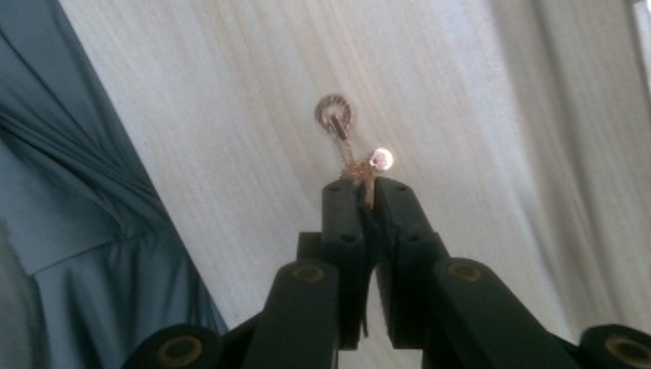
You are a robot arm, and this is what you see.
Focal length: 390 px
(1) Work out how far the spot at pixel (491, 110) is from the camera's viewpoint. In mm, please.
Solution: I'd estimate 123 mm.
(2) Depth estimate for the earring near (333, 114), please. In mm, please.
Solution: It's roughly 127 mm from the lens.
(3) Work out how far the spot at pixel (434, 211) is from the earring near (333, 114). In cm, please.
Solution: Roughly 4.7 cm in a straight line.
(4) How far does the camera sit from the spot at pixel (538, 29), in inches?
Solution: The camera is 4.6 in from the spot at pixel (538, 29).
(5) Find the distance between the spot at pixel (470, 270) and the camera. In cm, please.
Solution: Looks like 7.2 cm.
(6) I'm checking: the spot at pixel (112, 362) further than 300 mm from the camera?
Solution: No.
